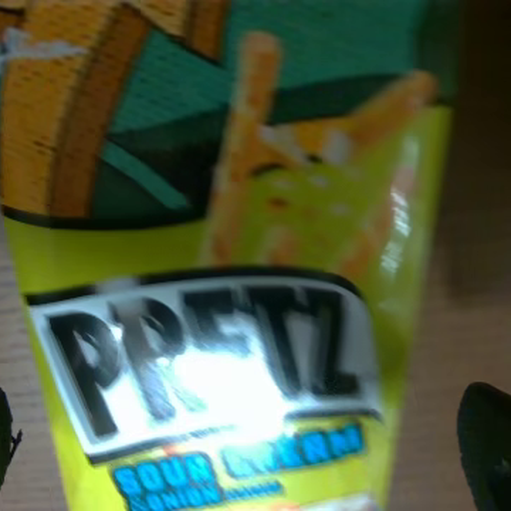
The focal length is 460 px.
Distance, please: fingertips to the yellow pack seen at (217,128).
It's 59 millimeters.
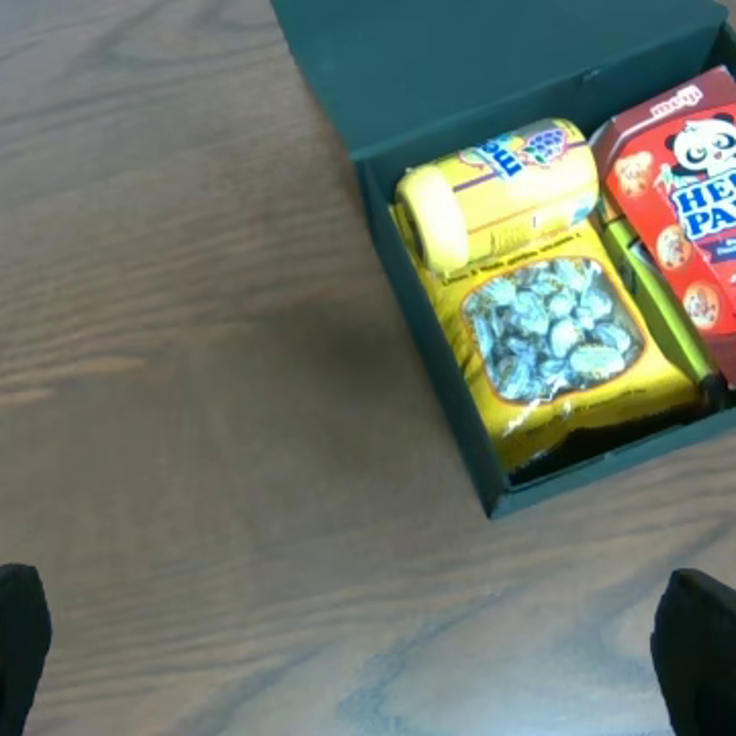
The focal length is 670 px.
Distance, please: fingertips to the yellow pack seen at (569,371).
It's 261 millimeters.
